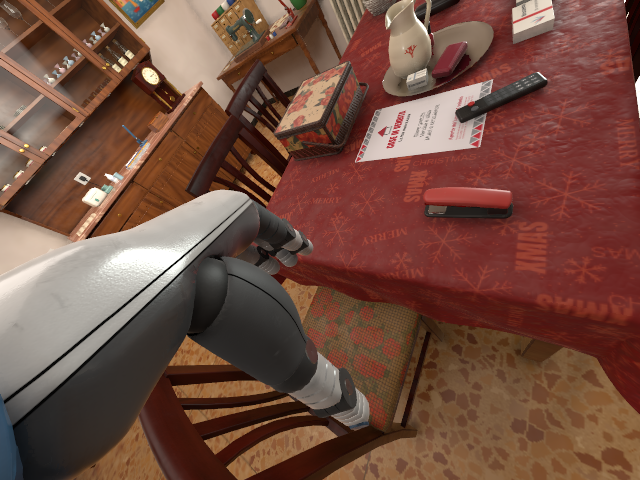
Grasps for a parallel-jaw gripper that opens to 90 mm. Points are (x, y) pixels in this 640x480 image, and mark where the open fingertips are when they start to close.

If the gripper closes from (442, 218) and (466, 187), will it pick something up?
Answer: Yes

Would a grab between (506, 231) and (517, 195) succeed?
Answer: No

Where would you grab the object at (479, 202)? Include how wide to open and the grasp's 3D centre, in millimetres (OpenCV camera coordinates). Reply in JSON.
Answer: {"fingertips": [[471, 221], [482, 186]], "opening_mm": 78, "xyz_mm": [292, -68, 445]}

